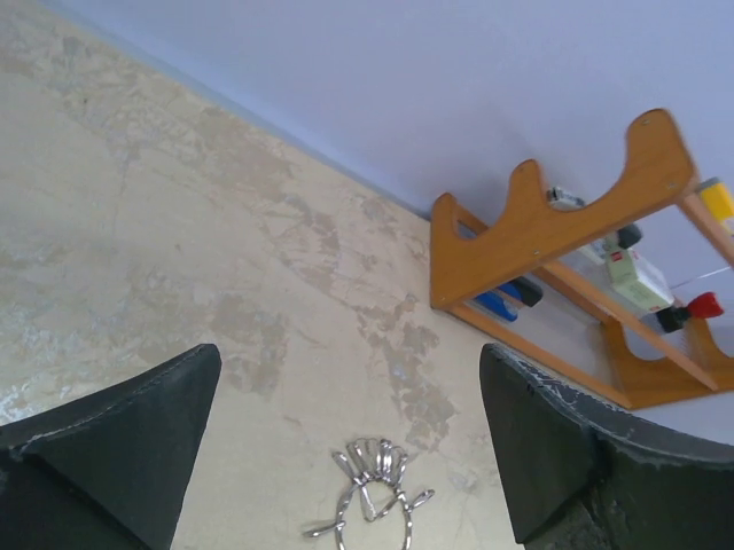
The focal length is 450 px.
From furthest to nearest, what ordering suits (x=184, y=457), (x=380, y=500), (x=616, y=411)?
(x=380, y=500) → (x=184, y=457) → (x=616, y=411)

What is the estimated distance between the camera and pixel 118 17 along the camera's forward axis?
0.431 m

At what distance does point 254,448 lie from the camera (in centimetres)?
35.3

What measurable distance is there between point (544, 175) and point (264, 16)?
347 mm

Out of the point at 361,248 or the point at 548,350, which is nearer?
the point at 361,248

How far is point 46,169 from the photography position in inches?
13.29

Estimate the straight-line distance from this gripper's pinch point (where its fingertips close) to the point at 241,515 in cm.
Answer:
25.0

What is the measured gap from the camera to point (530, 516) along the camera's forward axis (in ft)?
0.336

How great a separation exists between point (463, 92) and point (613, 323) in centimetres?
60.3

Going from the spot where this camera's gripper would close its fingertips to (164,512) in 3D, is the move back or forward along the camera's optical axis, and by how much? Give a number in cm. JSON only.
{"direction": "back", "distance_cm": 4.0}

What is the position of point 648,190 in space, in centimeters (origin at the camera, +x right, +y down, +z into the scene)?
(24.5, -7.8, 39.2)

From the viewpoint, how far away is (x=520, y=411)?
0.110 meters

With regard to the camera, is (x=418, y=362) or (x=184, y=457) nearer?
(x=184, y=457)

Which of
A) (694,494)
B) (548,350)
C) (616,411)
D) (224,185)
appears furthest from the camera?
(548,350)

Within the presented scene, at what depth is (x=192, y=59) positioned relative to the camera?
1.541 feet

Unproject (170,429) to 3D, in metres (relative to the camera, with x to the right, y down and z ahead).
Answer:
(-0.051, 0.038, 0.111)

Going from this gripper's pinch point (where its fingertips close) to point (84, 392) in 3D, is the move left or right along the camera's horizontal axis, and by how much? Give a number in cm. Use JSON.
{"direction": "left", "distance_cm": 18.5}

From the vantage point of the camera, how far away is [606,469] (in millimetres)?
71

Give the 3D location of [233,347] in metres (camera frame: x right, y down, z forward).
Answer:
(-0.118, 0.058, 0.377)

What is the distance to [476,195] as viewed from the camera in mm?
655

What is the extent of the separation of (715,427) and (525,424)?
84.7cm

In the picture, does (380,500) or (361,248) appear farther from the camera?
(361,248)

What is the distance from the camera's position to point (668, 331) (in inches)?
25.43

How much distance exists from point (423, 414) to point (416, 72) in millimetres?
375

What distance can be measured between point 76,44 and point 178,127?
107mm

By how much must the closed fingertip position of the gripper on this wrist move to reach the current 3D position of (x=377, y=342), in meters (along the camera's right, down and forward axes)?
(0.014, 0.044, 0.339)

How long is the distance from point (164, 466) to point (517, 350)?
0.596m
